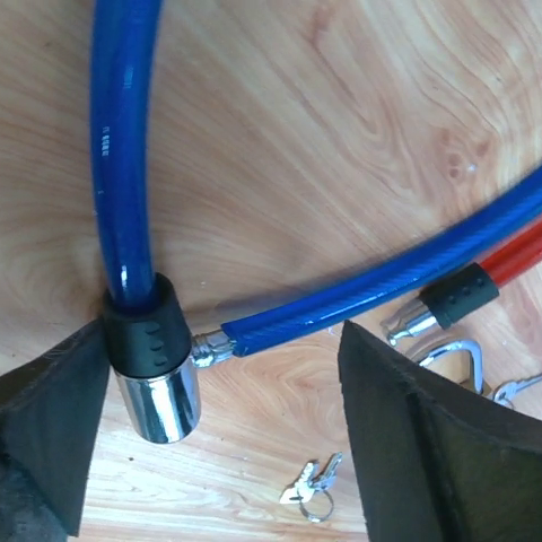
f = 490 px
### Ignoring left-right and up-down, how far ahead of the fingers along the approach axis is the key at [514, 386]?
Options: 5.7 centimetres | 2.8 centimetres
5.7 centimetres

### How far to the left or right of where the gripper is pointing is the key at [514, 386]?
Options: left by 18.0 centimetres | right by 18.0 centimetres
right by 18.0 centimetres

